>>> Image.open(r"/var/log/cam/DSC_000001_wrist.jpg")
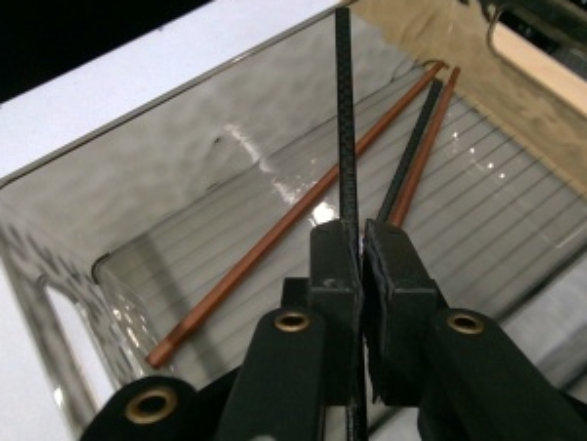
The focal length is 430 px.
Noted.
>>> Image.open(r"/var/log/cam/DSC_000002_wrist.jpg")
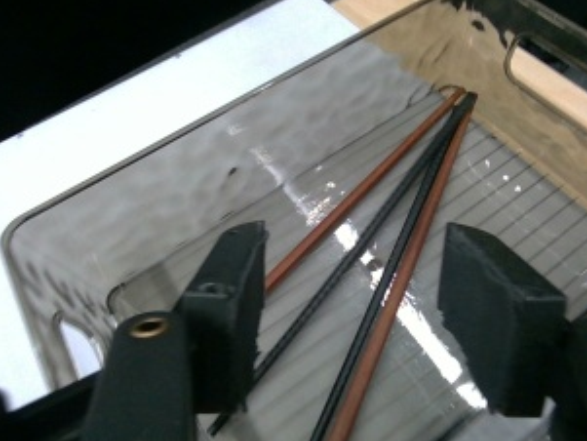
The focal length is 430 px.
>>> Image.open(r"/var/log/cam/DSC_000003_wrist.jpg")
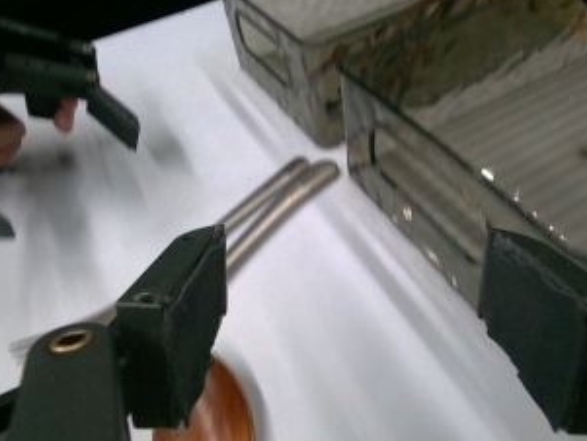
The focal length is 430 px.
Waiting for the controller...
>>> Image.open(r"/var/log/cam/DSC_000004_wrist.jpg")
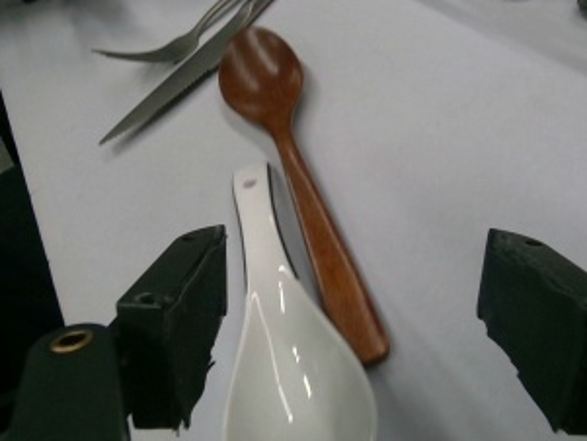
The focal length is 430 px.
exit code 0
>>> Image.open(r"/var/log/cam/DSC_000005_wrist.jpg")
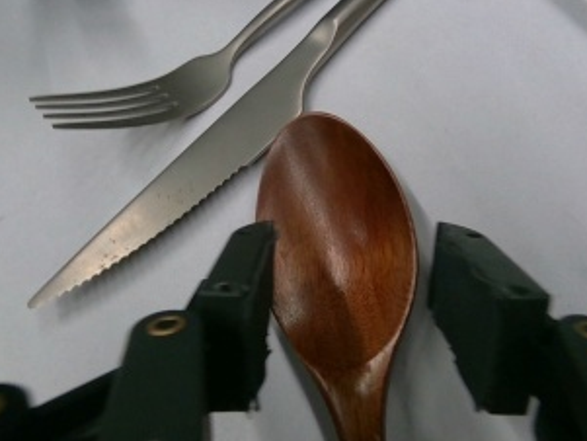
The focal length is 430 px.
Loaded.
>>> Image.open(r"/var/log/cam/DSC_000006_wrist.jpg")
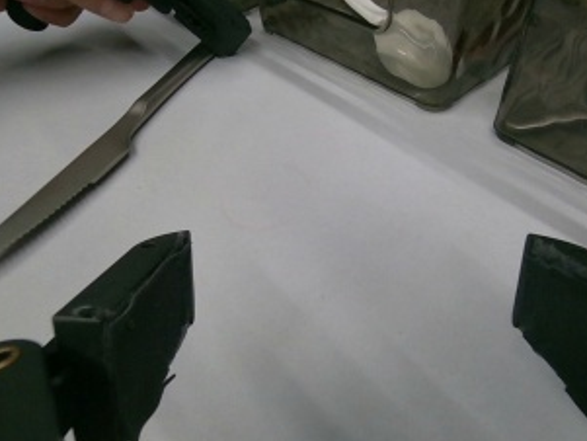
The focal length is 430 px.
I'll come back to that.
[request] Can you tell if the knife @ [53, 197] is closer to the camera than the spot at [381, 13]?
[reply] yes
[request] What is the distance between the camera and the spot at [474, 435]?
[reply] 113 mm
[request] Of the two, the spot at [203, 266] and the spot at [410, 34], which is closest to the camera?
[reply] the spot at [203, 266]
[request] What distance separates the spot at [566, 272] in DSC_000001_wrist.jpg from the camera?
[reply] 206 mm
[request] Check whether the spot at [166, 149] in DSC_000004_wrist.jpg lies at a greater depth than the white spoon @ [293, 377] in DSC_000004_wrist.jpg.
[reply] yes
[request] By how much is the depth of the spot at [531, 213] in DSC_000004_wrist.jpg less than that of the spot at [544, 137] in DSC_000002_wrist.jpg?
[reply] 91 mm
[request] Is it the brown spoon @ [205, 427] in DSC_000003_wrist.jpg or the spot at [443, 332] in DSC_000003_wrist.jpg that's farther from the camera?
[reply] the spot at [443, 332] in DSC_000003_wrist.jpg
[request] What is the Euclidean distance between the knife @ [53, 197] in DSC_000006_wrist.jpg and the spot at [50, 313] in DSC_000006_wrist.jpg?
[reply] 57 mm
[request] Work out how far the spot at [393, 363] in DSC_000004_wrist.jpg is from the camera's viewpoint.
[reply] 127 mm
